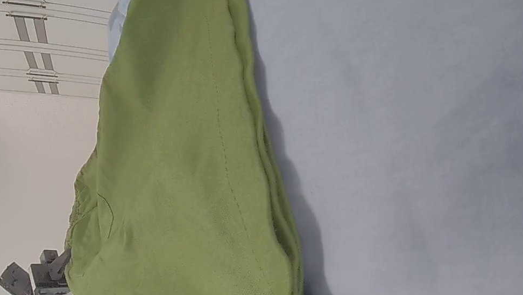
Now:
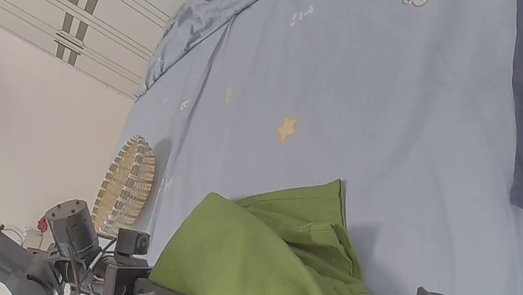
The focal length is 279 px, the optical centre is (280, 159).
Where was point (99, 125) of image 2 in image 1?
hidden
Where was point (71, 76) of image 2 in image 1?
[61, 103]
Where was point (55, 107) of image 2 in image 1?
[60, 137]
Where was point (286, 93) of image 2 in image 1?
hidden
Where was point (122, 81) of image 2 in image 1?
hidden
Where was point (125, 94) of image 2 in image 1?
hidden
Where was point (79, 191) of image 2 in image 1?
hidden
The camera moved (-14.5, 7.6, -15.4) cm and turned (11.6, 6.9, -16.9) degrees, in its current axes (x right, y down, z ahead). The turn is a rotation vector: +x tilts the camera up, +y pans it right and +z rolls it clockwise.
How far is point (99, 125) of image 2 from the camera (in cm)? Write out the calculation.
Match in image 1: hidden, so can't triangulate
Estimated depth: about 251.1 cm
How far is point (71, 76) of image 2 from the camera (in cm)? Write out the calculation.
Match in image 1: (61, 103)
Lens distortion: too large to triangulate
Estimated depth: about 210.0 cm
